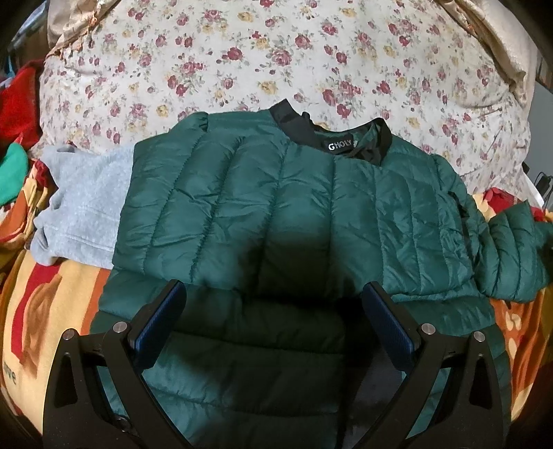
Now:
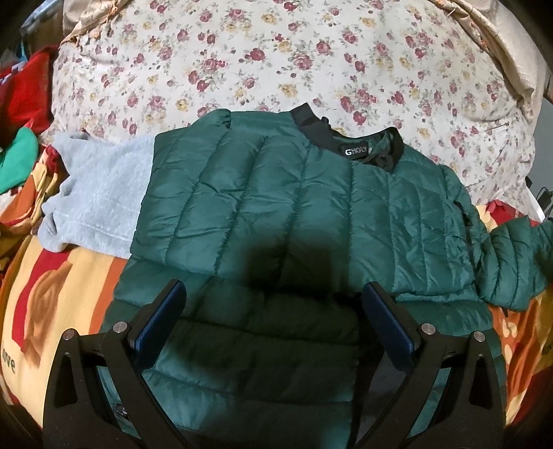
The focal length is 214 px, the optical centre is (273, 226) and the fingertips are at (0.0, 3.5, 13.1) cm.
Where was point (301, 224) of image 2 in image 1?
[278, 226]
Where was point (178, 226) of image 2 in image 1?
[154, 235]
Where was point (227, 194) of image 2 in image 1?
[202, 200]
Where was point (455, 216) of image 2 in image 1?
[449, 208]
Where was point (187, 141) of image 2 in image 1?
[164, 147]
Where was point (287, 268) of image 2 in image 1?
[264, 274]
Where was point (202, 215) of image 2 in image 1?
[177, 223]
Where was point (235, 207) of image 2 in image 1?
[209, 212]
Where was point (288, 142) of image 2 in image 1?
[265, 140]
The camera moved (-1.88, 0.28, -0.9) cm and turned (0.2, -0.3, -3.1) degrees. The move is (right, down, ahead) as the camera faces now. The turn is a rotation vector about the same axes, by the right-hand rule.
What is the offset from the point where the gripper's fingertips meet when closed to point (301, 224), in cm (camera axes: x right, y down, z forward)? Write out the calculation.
Same point in image 1: (278, 226)
Lens distortion: small
Without the rotation = (278, 226) rotated by (-0.2, 0.3, 3.1) degrees = (279, 227)
Shift in x = 279 - 301 = -22 px
Pixels from centre = 279 - 273 = 6 px
Depth = (focal length * move right - pixels from centre * move ahead) / shift = (214 * (-1.88) - 6 * (-0.9)) / (-22) = (-402.32 - (-5.4)) / (-22) = -396.92 / (-22) = 18.0 cm
Right of the camera = (x - centre x) * depth / focal length = (301 - 273) * 18.0 / 214 = 2.4 cm
Down from the camera = (y - centre y) * depth / focal length = (224 - 226) * 18.0 / 214 = -0.2 cm
Offset = (right, down, depth) - fingertips = (2.4, -0.2, 18.0) - (0.0, 3.5, 13.1) = (2.4, -3.7, 4.9) cm
Between the fingers? no
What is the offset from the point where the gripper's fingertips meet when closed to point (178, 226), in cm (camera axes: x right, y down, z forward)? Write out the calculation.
Same point in image 1: (154, 235)
Lens distortion: too large to triangulate
Depth ~ 17.8 cm
Right of the camera ~ -8.5 cm
Down from the camera ~ 0.0 cm
Offset = (right, down, depth) - fingertips = (-8.5, 0.0, 17.8) - (0.0, 3.5, 13.1) = (-8.5, -3.5, 4.7) cm
Between the fingers? no
